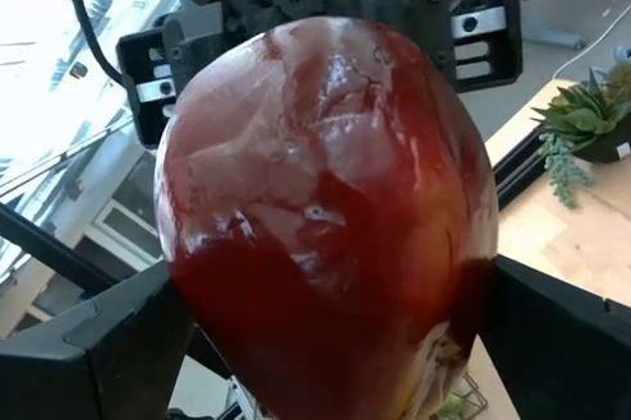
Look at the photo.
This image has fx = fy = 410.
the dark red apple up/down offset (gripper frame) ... 3.1 cm up
